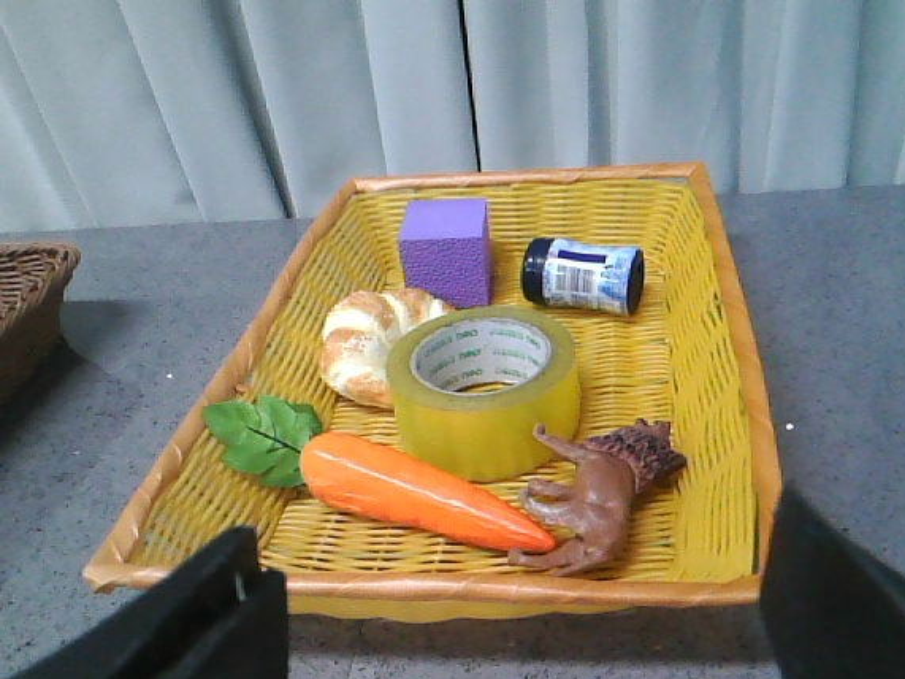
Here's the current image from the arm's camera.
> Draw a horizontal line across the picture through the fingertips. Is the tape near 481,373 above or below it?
Above
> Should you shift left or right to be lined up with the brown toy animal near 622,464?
Right
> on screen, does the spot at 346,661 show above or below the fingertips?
Below
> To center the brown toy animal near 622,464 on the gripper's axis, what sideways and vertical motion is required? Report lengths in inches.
Right: 2.2 in / down: 4.5 in
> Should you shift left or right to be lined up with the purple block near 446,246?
Left
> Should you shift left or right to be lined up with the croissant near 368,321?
Left
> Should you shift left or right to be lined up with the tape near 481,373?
Left
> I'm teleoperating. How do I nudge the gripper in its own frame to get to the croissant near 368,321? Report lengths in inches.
Left: 3.6 in / down: 3.1 in / forward: 14.8 in
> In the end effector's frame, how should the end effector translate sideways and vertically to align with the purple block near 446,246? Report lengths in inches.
Left: 1.8 in / down: 1.7 in
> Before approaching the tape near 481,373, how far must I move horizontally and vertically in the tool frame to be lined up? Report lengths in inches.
Left: 0.8 in / down: 4.4 in
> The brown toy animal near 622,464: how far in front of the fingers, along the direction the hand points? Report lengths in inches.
About 10.0 in
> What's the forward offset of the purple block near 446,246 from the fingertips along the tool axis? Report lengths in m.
About 0.438 m
